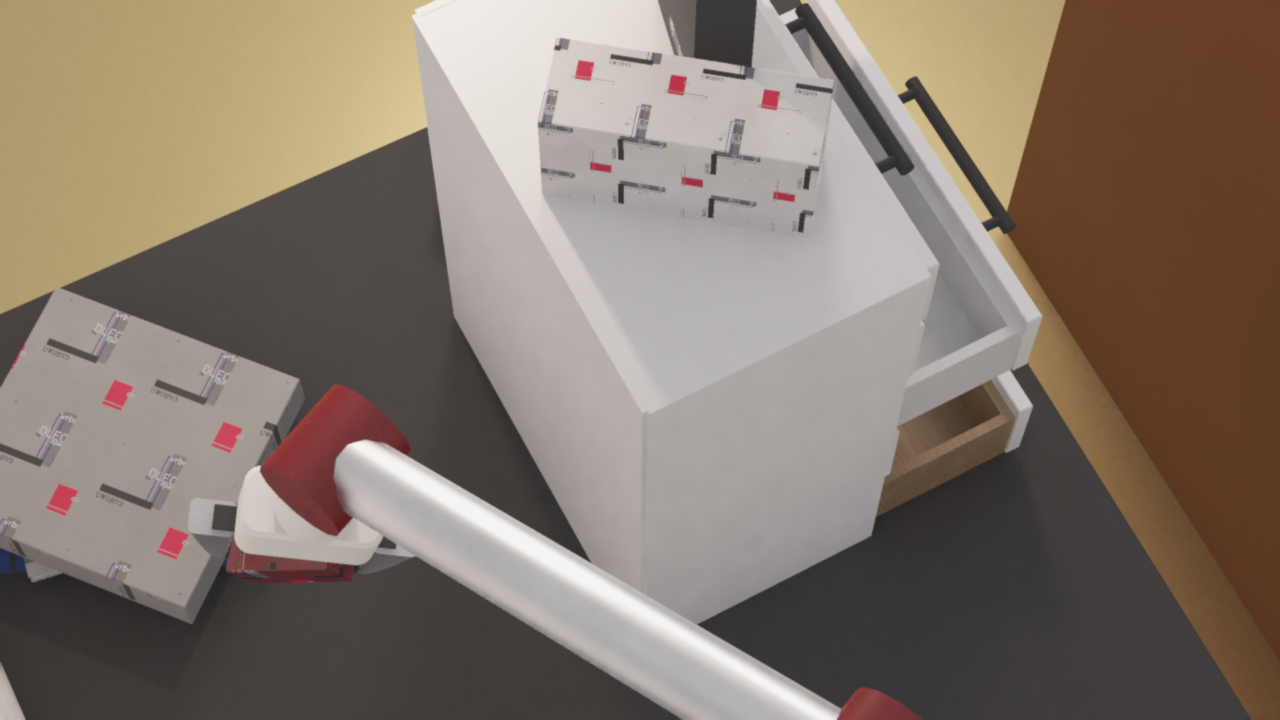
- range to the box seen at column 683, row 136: 1.58 m
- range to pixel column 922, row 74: 3.15 m
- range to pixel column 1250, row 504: 2.74 m
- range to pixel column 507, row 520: 1.51 m
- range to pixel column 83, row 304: 2.07 m
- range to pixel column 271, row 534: 1.70 m
